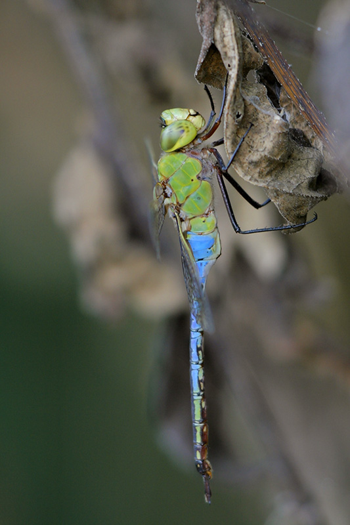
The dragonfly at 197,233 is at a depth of 13.9 centimetres.
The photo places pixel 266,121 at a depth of 10.8 centimetres.
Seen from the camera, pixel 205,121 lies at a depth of 13.8 centimetres.
